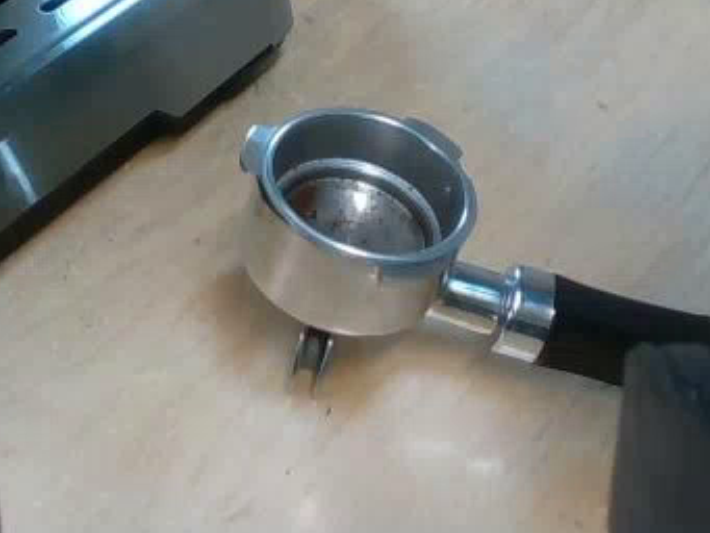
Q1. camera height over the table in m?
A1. 0.285 m

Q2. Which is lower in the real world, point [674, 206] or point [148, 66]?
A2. point [674, 206]

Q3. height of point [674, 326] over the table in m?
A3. 0.034 m

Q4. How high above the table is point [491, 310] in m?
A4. 0.032 m

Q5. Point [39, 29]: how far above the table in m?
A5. 0.057 m

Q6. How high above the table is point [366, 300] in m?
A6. 0.052 m

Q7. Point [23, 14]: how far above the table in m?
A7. 0.057 m

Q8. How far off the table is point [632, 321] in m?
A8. 0.035 m

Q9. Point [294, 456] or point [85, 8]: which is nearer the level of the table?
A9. point [294, 456]

